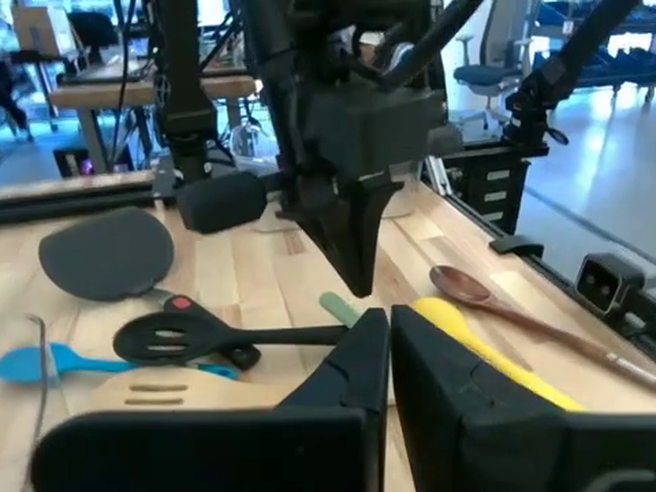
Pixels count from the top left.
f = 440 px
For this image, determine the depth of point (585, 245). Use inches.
Around 86.2 inches.
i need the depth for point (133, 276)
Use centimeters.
Close to 48.2 centimeters.
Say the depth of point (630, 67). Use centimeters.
425.5 centimeters from the camera.
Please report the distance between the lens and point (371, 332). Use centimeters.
Close to 8.8 centimeters.
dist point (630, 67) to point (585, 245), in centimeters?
Looks like 322.1 centimeters.
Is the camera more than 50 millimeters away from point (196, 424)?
Nope
